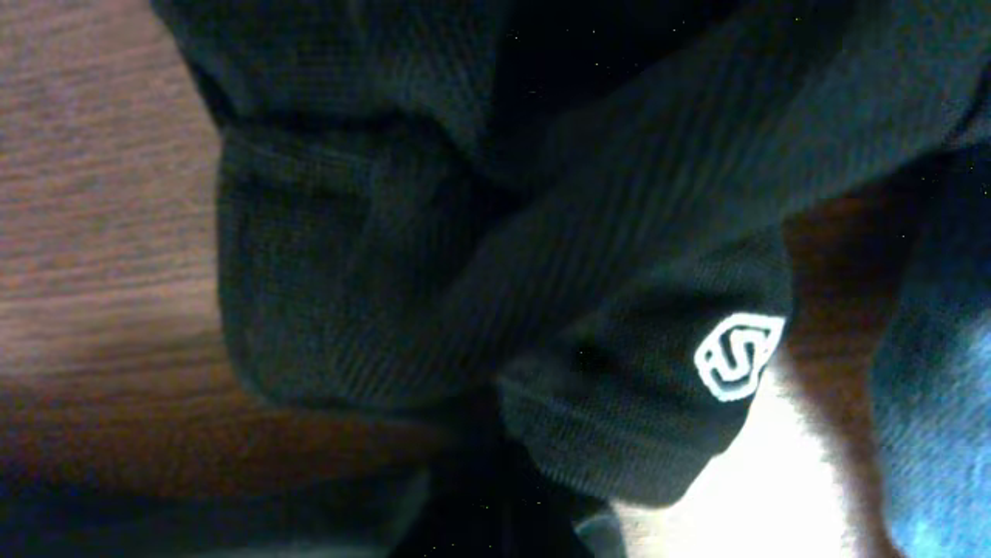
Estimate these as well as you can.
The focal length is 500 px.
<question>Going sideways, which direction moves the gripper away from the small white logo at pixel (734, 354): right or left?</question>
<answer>left</answer>
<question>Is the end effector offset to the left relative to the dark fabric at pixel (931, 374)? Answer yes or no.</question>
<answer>yes</answer>
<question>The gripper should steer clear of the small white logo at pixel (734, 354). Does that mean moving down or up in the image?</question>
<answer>down</answer>
